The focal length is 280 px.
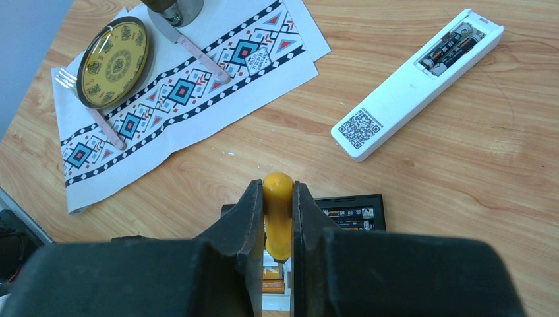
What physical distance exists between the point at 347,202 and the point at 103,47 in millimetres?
453

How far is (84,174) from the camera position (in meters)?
0.40

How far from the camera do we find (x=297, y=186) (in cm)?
13.5

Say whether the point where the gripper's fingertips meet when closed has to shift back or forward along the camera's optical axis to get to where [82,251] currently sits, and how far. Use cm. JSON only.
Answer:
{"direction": "back", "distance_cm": 11.5}

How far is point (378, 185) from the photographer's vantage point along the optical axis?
0.24m

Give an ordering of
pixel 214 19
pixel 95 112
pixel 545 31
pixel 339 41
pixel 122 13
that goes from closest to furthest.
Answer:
1. pixel 545 31
2. pixel 339 41
3. pixel 214 19
4. pixel 95 112
5. pixel 122 13

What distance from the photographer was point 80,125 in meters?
0.43

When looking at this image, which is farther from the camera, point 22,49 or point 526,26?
point 22,49

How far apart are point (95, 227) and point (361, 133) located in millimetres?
357

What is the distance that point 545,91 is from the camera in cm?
20.7

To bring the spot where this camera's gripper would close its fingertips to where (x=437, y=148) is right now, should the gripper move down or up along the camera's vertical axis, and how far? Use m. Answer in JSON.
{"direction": "up", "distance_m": 0.024}

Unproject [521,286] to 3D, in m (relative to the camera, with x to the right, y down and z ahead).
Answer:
(0.162, 0.086, 0.185)

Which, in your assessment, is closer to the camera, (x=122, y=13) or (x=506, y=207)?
(x=506, y=207)

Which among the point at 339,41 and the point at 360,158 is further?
the point at 339,41

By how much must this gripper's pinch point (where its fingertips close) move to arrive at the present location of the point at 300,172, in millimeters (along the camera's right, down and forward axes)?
(28, -3, 121)

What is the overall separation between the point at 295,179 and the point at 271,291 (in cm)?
10.0

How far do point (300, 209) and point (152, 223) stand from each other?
0.28 metres

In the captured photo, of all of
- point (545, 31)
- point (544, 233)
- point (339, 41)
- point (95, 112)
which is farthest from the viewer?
point (95, 112)

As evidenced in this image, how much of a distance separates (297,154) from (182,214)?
14.7cm

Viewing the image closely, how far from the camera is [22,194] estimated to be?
1.524 feet

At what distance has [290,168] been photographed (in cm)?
27.6

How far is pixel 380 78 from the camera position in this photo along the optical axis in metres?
0.26

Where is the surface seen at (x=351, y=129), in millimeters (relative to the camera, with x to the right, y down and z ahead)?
(63, -23, 239)

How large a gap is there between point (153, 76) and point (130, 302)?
1.356ft

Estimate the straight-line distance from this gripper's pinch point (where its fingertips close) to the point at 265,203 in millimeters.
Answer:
16

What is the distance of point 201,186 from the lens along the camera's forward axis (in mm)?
315

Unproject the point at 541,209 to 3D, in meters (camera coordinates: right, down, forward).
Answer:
(0.181, 0.036, 0.191)
